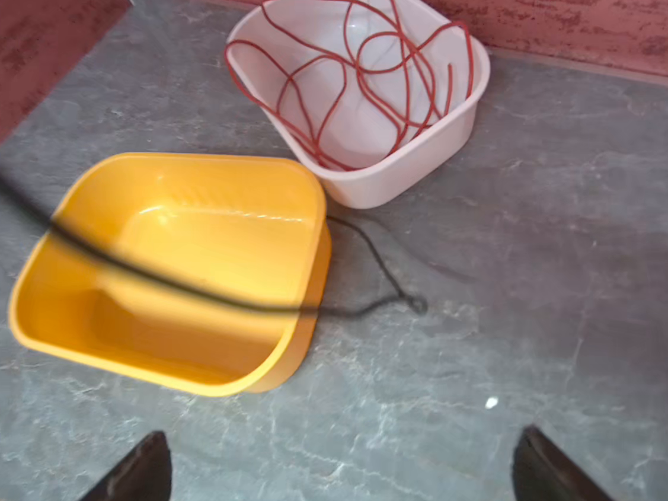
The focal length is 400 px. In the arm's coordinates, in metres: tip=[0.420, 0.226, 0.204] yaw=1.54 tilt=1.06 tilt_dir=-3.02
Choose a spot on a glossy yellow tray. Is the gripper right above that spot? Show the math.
Glossy yellow tray: pixel (221, 222)
Spot straight below the gripper: (411, 485)
Gap right in the picture ≈ -0.152 m
Gap up in the picture ≈ 0.199 m
Picture right, in the arm's axes = (cos(yaw), sin(yaw)) = (cos(1.54), sin(1.54)) = (0.031, 1.000)
Picture up, in the arm's axes = (-sin(yaw), cos(yaw)) = (-1.000, 0.031)
Move = gap right · picture right + gap up · picture up = -0.152 · (0.031, 1.000) + 0.199 · (-1.000, 0.031) = (-0.204, -0.146) m
New position = tip + move = (0.420, 0.226) + (-0.204, -0.146) = (0.216, 0.080) m
Distance to move = √((-0.204)² + (-0.146)²) = 0.251 m
Lined up (within 0.02 m)? 0.251 ≥ 0.02, so no
